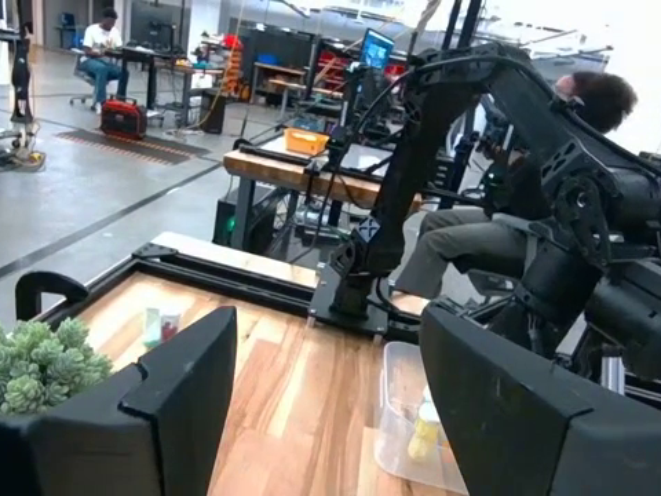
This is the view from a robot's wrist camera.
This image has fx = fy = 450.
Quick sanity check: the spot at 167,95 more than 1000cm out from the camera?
no
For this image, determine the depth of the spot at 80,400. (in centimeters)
Close to 5.9cm.
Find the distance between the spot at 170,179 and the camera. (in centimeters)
387.2cm, roughly.
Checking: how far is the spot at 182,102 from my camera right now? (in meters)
5.212m from the camera.
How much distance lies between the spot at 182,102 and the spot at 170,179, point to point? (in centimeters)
Roughly 178.6cm in a straight line.
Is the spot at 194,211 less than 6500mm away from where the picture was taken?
yes
